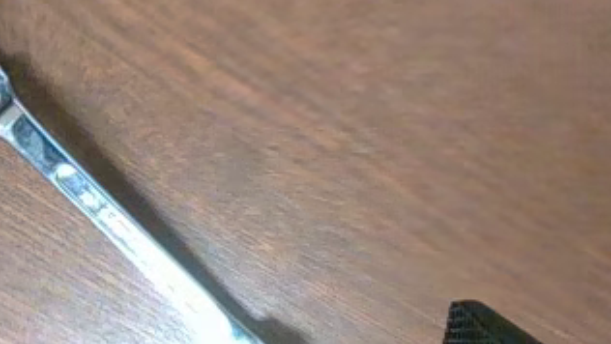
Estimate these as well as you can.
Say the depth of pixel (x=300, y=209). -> 22 cm
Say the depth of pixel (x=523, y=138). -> 23 cm
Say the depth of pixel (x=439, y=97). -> 22 cm
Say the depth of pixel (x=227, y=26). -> 19 cm
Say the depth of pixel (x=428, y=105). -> 22 cm
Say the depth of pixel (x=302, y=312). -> 22 cm
